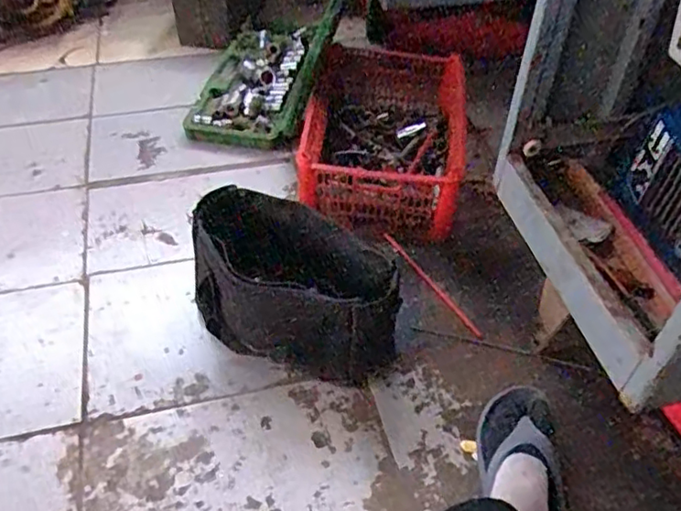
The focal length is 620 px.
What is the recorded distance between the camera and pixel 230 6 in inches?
64.77

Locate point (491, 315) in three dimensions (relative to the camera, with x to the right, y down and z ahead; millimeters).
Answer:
(250, 99, 1018)

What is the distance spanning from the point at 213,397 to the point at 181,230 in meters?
0.350

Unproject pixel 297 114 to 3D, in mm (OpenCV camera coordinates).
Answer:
(-85, -282, 1238)

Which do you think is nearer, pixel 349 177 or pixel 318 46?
pixel 349 177

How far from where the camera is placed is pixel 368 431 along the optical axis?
0.877 metres

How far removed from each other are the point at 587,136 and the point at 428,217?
12.57 inches

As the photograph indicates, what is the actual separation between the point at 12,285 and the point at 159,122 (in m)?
0.472

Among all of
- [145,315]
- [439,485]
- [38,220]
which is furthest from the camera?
[38,220]

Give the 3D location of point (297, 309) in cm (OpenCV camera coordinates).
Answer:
(-6.8, 8.5, 96.1)

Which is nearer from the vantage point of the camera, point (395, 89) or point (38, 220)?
point (38, 220)

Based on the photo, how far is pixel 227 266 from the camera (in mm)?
943

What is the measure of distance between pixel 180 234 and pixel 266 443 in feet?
1.421

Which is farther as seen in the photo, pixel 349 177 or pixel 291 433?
pixel 349 177

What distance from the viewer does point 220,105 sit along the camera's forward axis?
4.160 feet

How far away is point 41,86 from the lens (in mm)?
1439

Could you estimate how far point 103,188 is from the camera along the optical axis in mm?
1180

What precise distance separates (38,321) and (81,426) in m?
0.212

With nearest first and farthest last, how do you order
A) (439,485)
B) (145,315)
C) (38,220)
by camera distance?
(439,485) → (145,315) → (38,220)

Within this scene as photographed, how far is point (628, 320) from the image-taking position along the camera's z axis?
27.21 inches

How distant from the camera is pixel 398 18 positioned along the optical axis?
1297 millimetres

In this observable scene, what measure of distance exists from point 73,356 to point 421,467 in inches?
21.34

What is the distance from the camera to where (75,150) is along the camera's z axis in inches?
49.52
